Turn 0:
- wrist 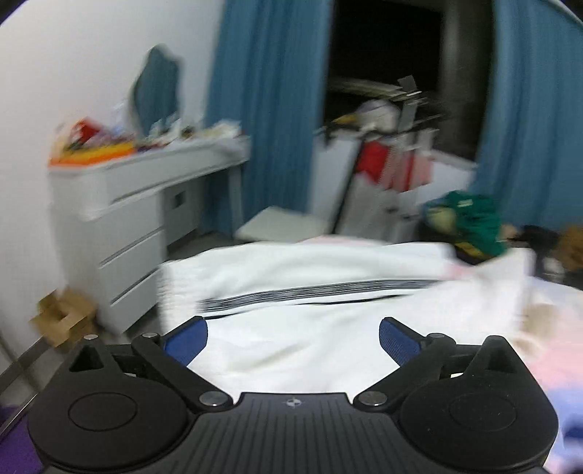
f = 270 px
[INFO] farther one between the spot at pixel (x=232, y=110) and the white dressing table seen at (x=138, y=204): the spot at pixel (x=232, y=110)
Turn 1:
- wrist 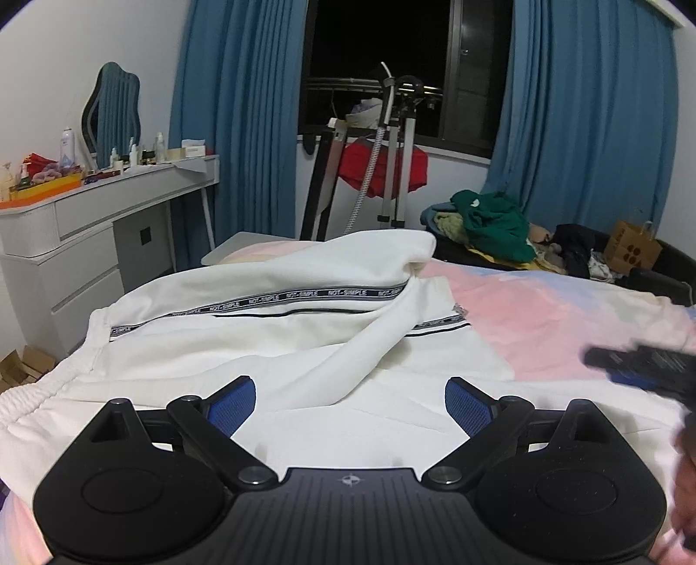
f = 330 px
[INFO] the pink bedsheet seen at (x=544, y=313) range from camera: 53 centimeters
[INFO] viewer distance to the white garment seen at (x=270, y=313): 39 centimeters
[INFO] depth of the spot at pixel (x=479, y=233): 129 centimeters
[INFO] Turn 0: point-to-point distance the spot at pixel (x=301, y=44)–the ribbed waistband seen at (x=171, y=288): 189 centimeters
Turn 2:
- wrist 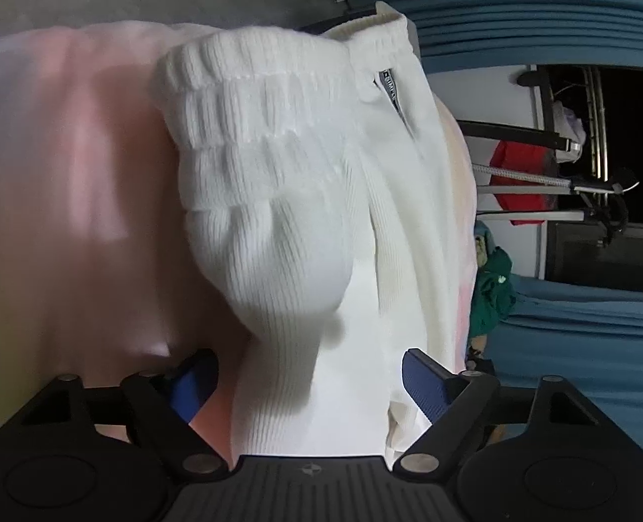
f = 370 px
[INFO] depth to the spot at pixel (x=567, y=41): 125 centimeters
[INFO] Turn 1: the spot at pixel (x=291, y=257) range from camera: 42 centimeters
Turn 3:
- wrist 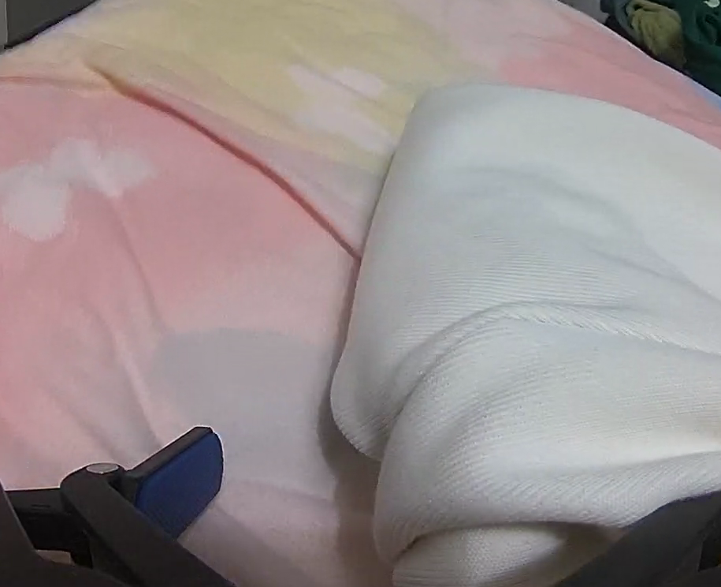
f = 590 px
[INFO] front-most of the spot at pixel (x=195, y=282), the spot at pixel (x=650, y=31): the spot at pixel (x=195, y=282)
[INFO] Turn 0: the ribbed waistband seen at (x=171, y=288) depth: 33 centimeters
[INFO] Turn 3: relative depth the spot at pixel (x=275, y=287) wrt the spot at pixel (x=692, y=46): -86 centimeters
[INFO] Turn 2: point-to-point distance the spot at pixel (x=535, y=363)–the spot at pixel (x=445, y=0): 203 centimeters
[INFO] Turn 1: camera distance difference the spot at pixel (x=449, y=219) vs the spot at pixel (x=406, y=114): 42 centimeters
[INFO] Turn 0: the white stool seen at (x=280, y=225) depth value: 138 centimeters
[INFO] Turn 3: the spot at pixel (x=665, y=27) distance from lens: 118 centimeters
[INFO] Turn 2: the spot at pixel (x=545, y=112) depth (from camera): 151 centimeters
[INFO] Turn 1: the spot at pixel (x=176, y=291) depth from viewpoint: 42 centimeters
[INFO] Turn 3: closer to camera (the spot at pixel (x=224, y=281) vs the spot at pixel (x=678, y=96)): the spot at pixel (x=224, y=281)
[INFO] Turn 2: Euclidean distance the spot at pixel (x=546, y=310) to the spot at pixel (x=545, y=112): 103 centimeters
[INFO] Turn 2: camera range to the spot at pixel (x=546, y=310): 169 centimeters
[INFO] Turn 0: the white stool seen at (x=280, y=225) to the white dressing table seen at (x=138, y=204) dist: 71 centimeters
